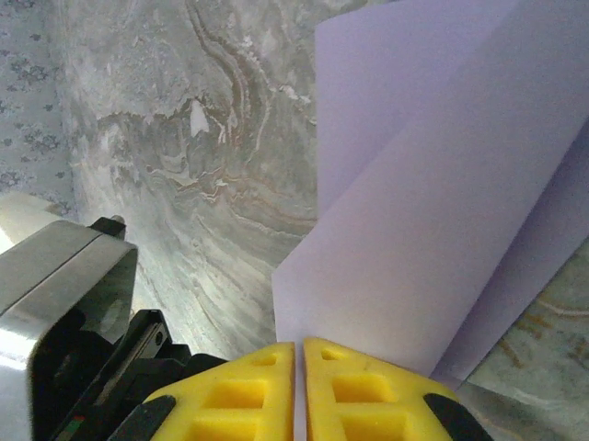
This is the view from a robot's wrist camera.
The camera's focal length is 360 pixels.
Less than 100 cm between the lens and point [15, 124]?

yes

How far from the camera would you say point [271, 130] is? I need it in centimetres.

The depth is 13.4 cm.

Estimate depth: point [23, 140]. I need it in centimetres.

Its depth is about 58.1 cm.

